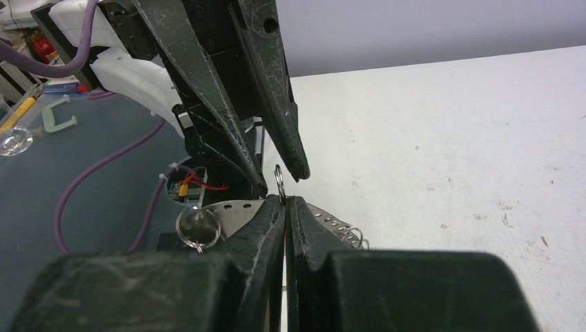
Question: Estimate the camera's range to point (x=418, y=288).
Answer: 31 millimetres or so.

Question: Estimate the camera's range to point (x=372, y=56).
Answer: 646 millimetres or so.

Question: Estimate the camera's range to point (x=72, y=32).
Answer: 367 millimetres or so.

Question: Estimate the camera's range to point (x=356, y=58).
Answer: 649 millimetres or so.

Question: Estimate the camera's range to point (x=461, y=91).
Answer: 541 millimetres or so.

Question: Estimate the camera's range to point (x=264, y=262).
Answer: 71 millimetres or so.

